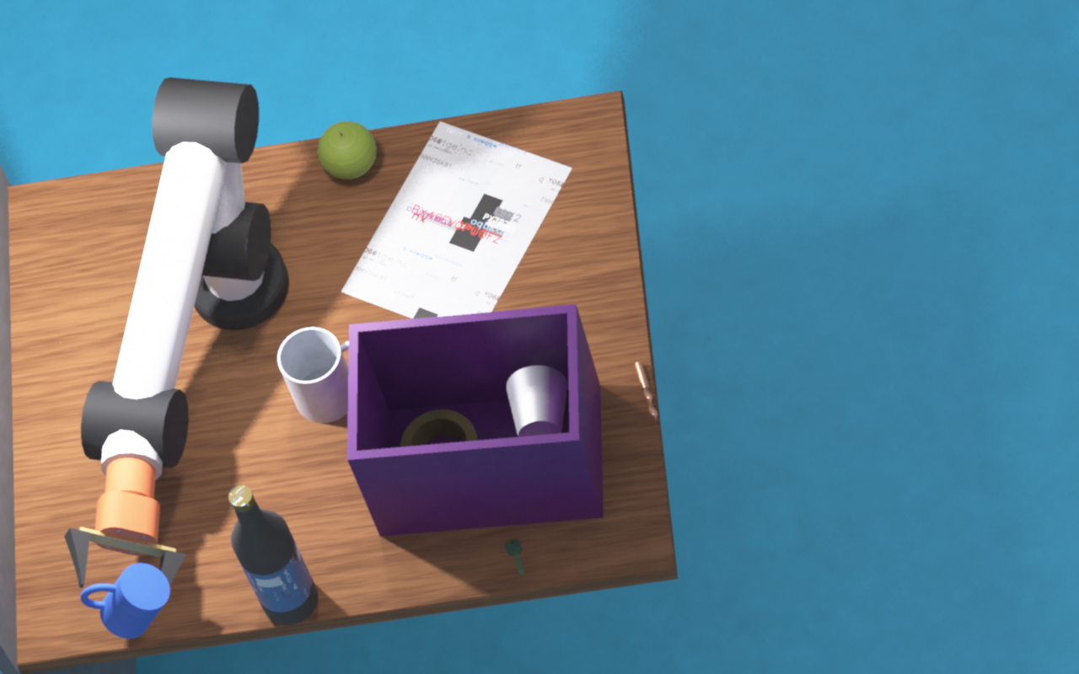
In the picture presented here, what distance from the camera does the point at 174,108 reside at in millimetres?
5321

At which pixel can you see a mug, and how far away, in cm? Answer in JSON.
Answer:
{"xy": [131, 600], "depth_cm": 517.7}

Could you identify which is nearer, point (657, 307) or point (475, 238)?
point (475, 238)

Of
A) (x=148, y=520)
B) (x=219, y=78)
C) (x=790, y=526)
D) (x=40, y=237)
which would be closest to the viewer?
(x=148, y=520)

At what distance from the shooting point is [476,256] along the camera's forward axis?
18.205ft

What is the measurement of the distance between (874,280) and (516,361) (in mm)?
1061

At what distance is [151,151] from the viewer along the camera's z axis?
6.566 meters

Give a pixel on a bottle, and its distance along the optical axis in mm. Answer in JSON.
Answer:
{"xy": [271, 560], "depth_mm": 5157}

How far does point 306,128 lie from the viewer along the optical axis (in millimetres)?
6541

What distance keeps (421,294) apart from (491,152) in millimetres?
241

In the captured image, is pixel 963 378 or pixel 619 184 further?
pixel 963 378

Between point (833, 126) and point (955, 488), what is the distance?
0.676m

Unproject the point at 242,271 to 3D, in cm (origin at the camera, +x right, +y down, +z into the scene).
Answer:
(-39.9, -8.8, 542.7)

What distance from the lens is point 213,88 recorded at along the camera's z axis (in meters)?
5.331

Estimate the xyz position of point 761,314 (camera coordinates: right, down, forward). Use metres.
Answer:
(0.343, -0.035, 6.238)

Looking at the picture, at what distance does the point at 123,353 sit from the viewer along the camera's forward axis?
534.9cm

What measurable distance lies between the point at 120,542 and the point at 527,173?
2.628 feet

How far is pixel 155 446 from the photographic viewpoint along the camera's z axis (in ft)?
17.438

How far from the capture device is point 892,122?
20.906 feet
